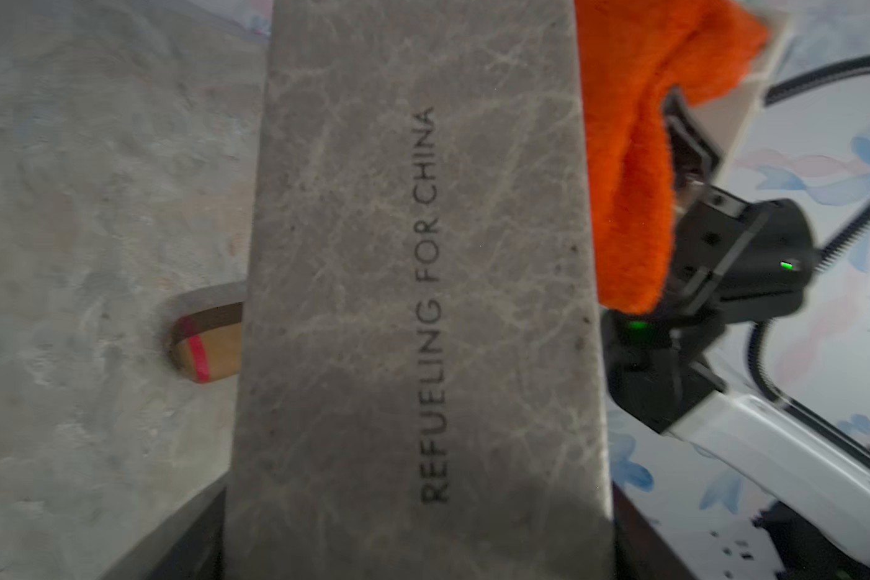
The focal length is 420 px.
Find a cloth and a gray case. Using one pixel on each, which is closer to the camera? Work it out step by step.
Cloth: pixel (668, 31), depth: about 15.6 cm
Gray case: pixel (419, 448), depth: about 6.8 cm
Comparison: 6.8 < 15.6
Closer: gray case
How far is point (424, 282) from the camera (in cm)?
7.5
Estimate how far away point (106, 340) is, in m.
0.309
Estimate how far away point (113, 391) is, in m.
0.300
